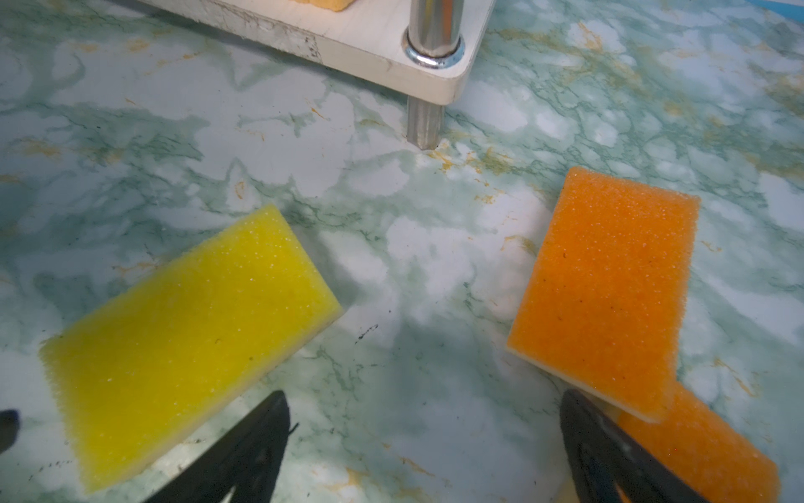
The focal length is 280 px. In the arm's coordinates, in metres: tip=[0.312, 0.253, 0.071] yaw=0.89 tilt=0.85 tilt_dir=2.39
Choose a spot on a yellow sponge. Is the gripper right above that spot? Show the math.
Yellow sponge: pixel (155, 360)
Where the gripper would land: (411, 388)
Gap right in the picture ≈ -0.117 m
Gap up in the picture ≈ 0.013 m
Picture right, in the arm's axes = (cos(yaw), sin(yaw)) = (cos(0.89), sin(0.89)) = (0.629, 0.777)
Picture up, in the arm's axes = (-sin(yaw), cos(yaw)) = (-0.777, 0.629)
Move = gap right × picture right + gap up × picture up = -0.117 × (0.629, 0.777) + 0.013 × (-0.777, 0.629) = (-0.084, -0.083) m
Target = tip + move = (0.312, 0.253) + (-0.084, -0.083) = (0.228, 0.170) m
Length of the move = √((-0.084)² + (-0.083)²) = 0.118 m
Lined up (within 0.02 m)? 0.118 ≥ 0.02, so no
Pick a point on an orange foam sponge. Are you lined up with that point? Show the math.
Orange foam sponge: pixel (601, 309)
Where the gripper would land: (411, 388)
Gap right in the picture ≈ 0.092 m
Gap up in the picture ≈ 0.034 m
Picture right, in the arm's axes = (cos(yaw), sin(yaw)) = (cos(0.89), sin(0.89)) = (0.629, 0.777)
Picture up, in the arm's axes = (-sin(yaw), cos(yaw)) = (-0.777, 0.629)
Move = gap right × picture right + gap up × picture up = 0.092 × (0.629, 0.777) + 0.034 × (-0.777, 0.629) = (0.031, 0.093) m
Target = tip + move = (0.312, 0.253) + (0.031, 0.093) = (0.343, 0.346) m
Length of the move = √(0.031² + 0.093²) = 0.098 m
Lined up (within 0.02 m)? 0.098 ≥ 0.02, so no
